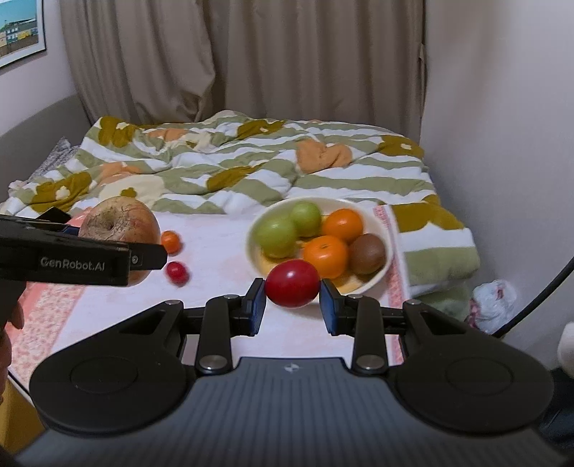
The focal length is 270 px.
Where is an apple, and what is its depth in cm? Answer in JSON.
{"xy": [276, 234], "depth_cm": 34.7}
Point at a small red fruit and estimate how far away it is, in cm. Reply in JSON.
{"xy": [176, 269], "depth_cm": 33.6}
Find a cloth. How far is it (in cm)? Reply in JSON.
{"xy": [146, 60], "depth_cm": 115.3}
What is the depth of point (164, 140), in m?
1.11
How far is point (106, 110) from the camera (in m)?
1.37
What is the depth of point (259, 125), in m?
1.27
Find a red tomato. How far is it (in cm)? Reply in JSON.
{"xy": [293, 282], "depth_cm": 13.1}
